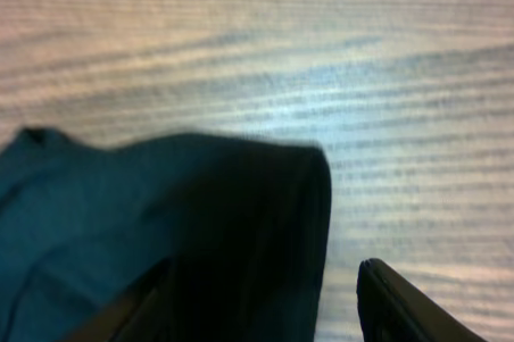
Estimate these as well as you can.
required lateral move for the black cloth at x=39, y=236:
Left
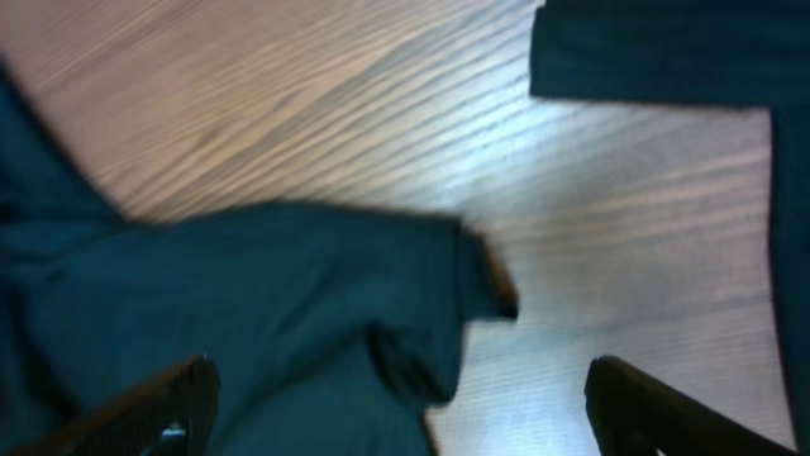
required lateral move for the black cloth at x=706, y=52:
Right
